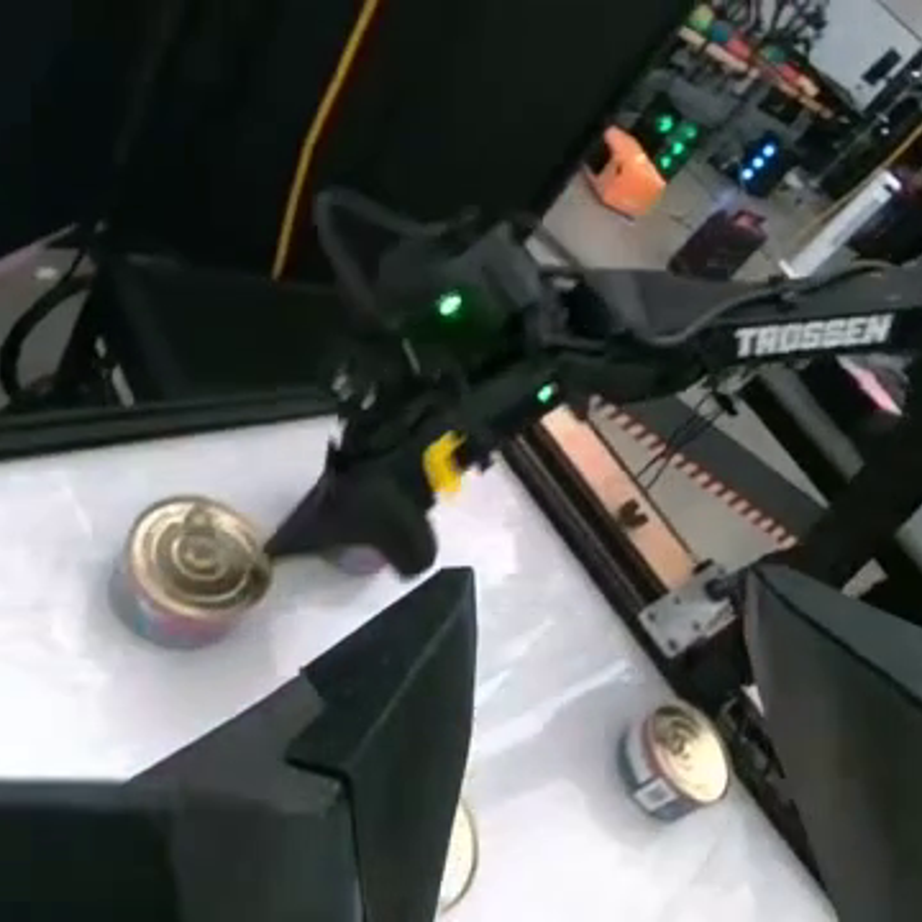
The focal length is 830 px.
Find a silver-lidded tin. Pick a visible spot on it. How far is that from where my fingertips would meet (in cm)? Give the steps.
Where the fingertips would meet: at (605, 614), depth ≈ 11.0 cm
Silver-lidded tin: at (672, 754), depth ≈ 64.1 cm
Forward = object depth − fingertip depth = 64.1 − 11.0 = 53.1 cm
Right of the fingertips ≈ 10.1 cm
Down from the fingertips ≈ 20.1 cm
Total distance = √(forward² + right² + down²) = √(53.1² + 10.1² + 20.1²) = 57.7 cm
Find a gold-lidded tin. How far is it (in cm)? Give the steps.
Pixel: (195, 564)
Edges: (158, 641), (224, 508)
Apparent size = √((224 − 158)² + (641 − 508)²) = 148 px
Physical size ≈ 8.9 cm
Distance from the camera = focal length × physical size ÷ apparent size = 830 × 8.9 ÷ 148 = 49.9 cm
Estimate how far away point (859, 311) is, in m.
0.487
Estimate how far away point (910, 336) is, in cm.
49.9
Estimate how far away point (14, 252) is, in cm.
167.7
